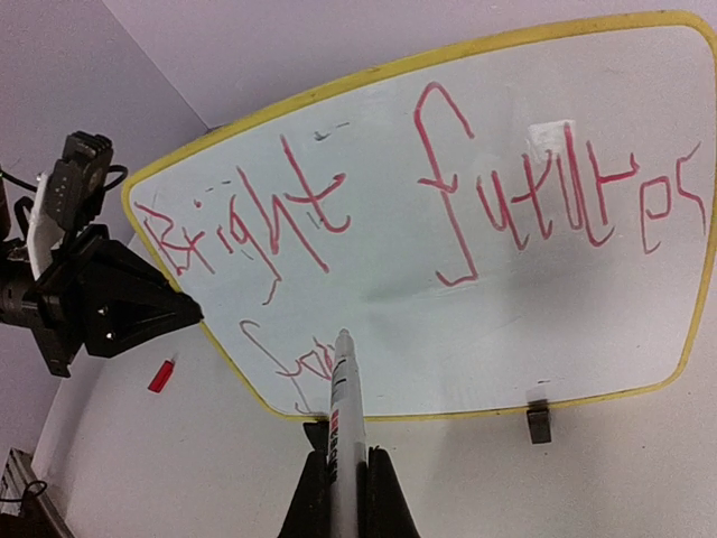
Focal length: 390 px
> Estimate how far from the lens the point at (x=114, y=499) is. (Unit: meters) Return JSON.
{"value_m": 0.335}
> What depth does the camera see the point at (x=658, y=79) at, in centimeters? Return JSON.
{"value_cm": 9.8}
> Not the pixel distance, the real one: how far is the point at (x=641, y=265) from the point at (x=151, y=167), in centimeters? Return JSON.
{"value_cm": 24.3}
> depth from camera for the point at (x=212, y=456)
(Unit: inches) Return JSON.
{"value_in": 12.5}
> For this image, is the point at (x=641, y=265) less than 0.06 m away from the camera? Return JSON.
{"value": false}
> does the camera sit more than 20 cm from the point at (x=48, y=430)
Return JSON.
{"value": true}
